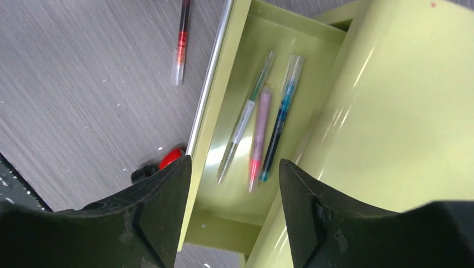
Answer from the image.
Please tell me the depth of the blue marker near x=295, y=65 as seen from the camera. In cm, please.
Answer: Approx. 24.4 centimeters.
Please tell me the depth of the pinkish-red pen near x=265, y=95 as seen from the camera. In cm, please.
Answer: Approx. 24.9 centimeters.
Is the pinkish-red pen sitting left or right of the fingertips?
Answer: Right.
